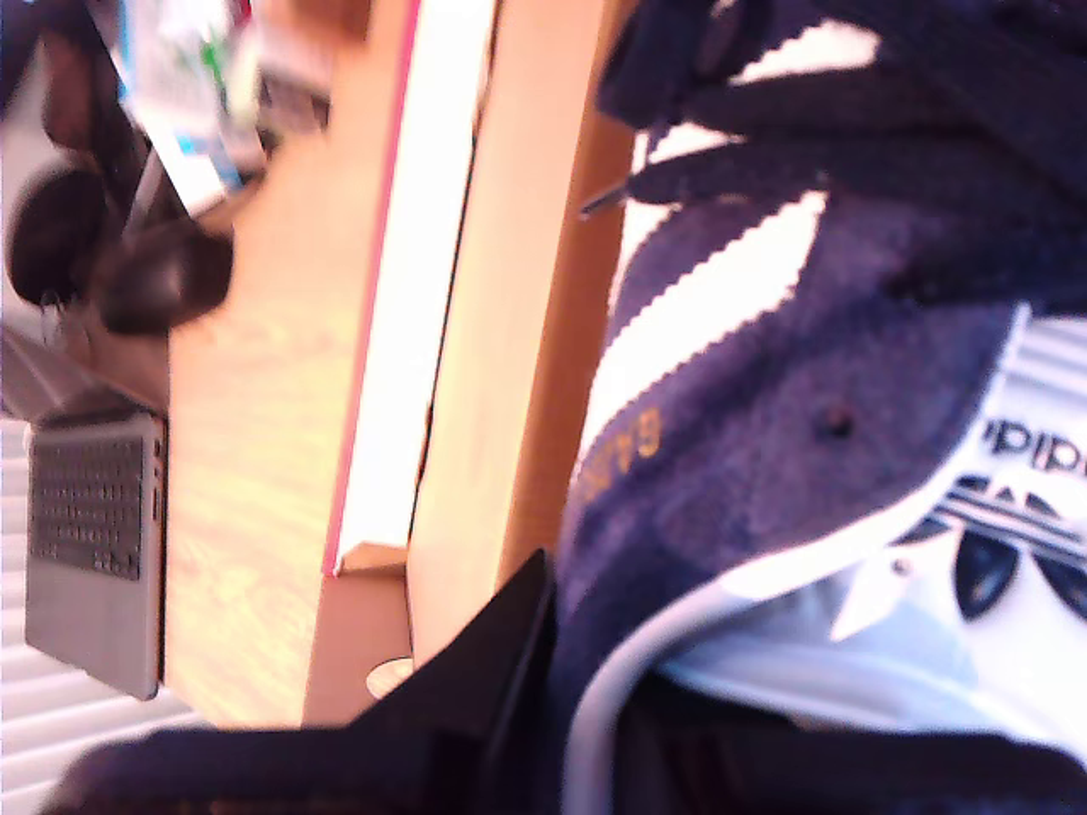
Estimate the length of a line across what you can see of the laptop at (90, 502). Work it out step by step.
Actual size ~ 29.8 cm
Edge pixels: (81, 367), (102, 681)
Apparent size = sqrt((102 - 81)**2 + (681 - 367)**2) = 315 px
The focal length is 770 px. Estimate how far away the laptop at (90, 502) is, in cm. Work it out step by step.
Distance = focal length * actual size / apparent size = 770 * 29.8 / 315 = 72.8 cm
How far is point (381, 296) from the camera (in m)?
0.391
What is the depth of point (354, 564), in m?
0.404
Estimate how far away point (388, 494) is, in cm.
40.2
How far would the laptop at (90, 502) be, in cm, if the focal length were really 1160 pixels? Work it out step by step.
Distance = focal length * actual size / apparent size = 1160 * 29.8 / 315 = 109.7 cm
